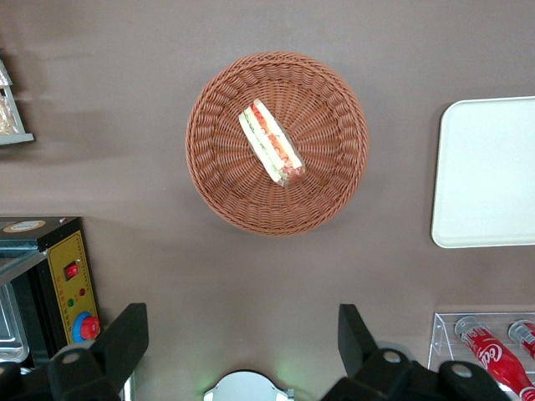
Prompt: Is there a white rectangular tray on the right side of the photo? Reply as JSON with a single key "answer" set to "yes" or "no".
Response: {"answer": "yes"}

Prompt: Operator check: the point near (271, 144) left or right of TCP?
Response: right

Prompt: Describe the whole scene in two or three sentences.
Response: A round woven basket holding a wrapped food item sits on a plain grey-brown surface, with a white tray to its right. A black and yellow appliance is at the left, and red bottles rest in a clear holder at the lower right. Dark gripper fingers reach in from the bottom edge.

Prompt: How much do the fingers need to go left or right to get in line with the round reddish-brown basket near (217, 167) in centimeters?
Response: left 7.8 cm

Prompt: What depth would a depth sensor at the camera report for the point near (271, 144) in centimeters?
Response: approx. 47.3 cm

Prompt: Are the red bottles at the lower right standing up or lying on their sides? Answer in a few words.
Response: Lying on their sides

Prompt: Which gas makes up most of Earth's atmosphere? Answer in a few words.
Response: Nitrogen

